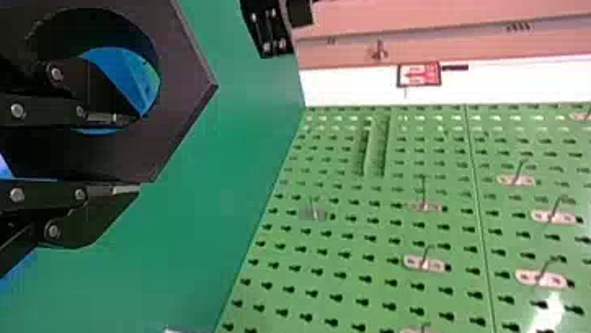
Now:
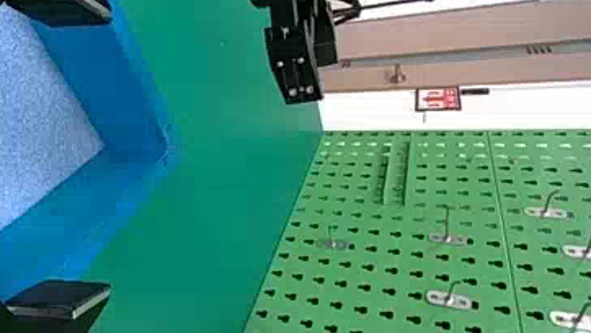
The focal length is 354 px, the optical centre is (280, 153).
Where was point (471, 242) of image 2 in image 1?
[446, 210]
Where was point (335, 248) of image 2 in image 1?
[316, 219]
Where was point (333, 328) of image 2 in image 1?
[314, 293]
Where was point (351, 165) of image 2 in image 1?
[333, 139]
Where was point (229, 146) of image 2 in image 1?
[210, 117]
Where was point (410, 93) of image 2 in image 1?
[392, 69]
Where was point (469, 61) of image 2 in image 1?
[450, 37]
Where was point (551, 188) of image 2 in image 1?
[522, 158]
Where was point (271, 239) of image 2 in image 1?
[255, 210]
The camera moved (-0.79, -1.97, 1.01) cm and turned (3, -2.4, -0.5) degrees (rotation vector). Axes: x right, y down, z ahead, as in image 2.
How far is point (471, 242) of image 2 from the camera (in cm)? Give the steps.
Same point in image 1: (446, 210)
Lens distortion: small
With the camera's turn undone = (446, 210) rotated by (-3, 2.4, 0.5) degrees = (466, 232)
Disparity in y = 232 - 242 = -10 px
Pixels from centre = 232 - 153 = 79 px
Depth = (focal length * move down - pixels from centre * move ahead) / disparity = (354 * (-1.97) - 79 * 1.01) / (-10) = (-697.38 - 79.79) / (-10) = -777.17 / (-10) = 77.7 cm
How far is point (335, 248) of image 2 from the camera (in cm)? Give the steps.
Same point in image 1: (316, 219)
Lens distortion: small
With the camera's turn undone = (316, 219) rotated by (-3, 2.4, 0.5) degrees = (331, 239)
Disparity in y = 239 - 248 = -9 px, too small to triangulate
Estimated depth ~ 83.1 cm
